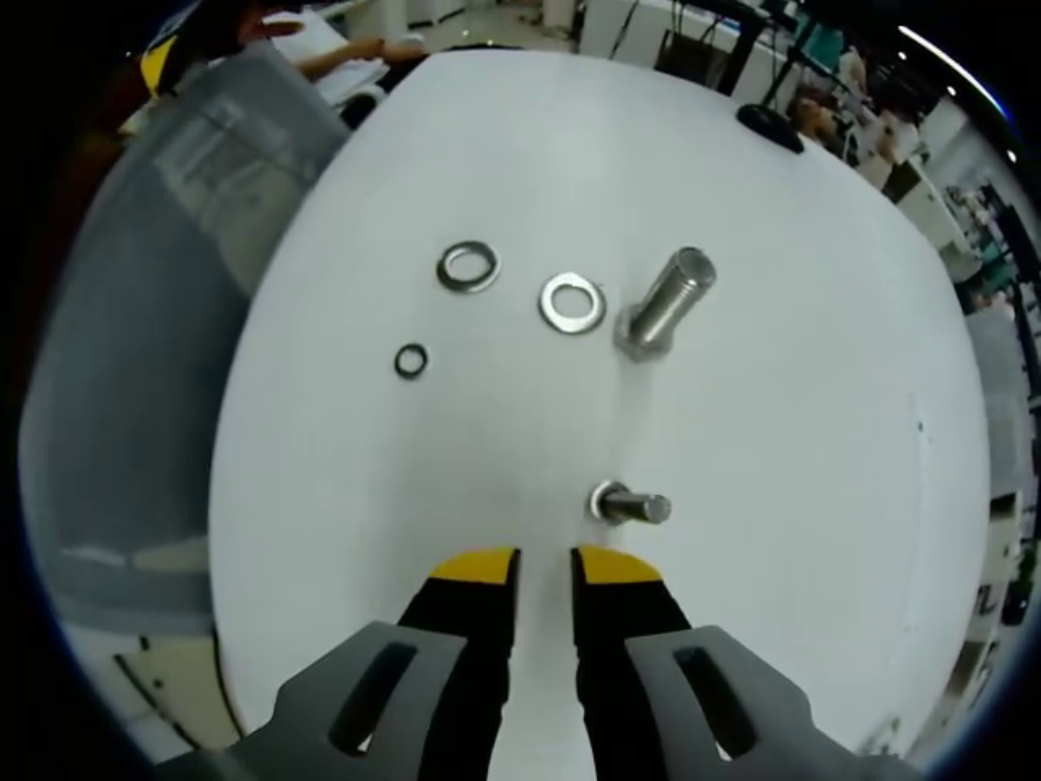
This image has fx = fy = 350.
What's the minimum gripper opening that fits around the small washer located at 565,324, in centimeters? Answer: 3.6
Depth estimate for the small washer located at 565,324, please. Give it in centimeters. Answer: 17.2
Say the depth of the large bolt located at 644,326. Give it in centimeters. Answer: 15.3
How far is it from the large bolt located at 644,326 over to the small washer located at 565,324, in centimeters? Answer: 4.1
